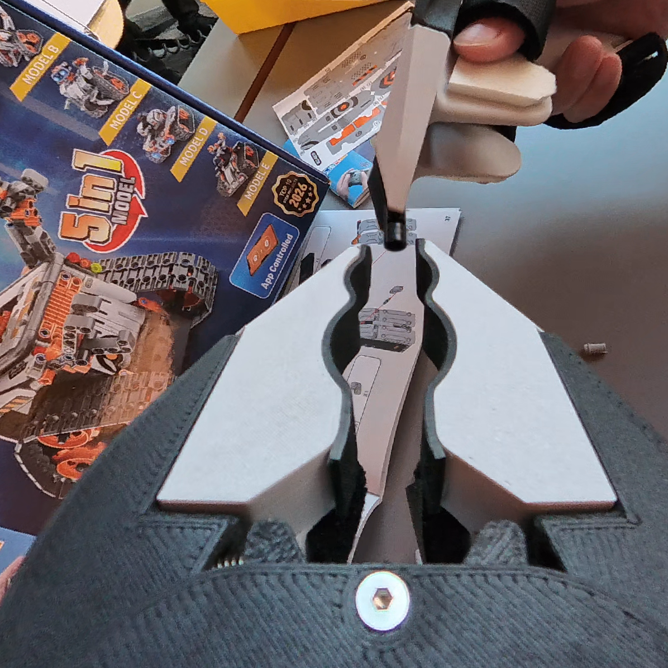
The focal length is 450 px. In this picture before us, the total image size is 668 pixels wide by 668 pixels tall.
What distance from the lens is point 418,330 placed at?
0.883 ft

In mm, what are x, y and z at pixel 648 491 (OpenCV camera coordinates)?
(46, 22, 62)

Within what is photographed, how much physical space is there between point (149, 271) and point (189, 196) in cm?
5.1

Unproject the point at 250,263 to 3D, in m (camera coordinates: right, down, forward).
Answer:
(-0.051, -0.048, 0.293)

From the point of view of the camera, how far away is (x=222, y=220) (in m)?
0.289

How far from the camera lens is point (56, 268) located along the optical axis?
0.877 ft

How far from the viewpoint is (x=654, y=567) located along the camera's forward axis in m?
0.055

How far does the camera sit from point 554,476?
0.066 meters

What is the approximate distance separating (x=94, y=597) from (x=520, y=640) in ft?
0.163

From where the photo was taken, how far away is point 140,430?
0.270 ft

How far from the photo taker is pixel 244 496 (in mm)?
70

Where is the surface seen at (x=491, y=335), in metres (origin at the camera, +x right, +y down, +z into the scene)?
(0.034, 0.000, 0.091)

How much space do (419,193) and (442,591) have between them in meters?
0.293

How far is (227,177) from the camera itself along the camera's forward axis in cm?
29.0

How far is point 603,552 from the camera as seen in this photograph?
57 mm
